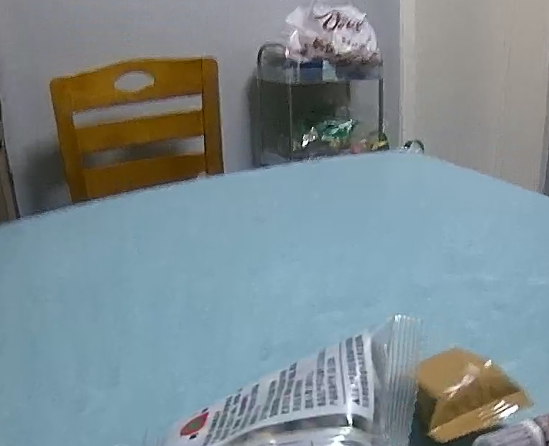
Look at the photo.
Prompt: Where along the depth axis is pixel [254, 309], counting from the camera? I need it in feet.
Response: 1.2 feet

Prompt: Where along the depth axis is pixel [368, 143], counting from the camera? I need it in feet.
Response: 5.3 feet

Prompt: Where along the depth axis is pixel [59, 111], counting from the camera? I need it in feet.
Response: 4.0 feet

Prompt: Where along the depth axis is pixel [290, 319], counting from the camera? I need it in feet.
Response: 1.1 feet

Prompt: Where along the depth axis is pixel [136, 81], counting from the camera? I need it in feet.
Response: 4.5 feet

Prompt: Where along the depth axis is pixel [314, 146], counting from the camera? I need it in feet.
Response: 5.2 feet

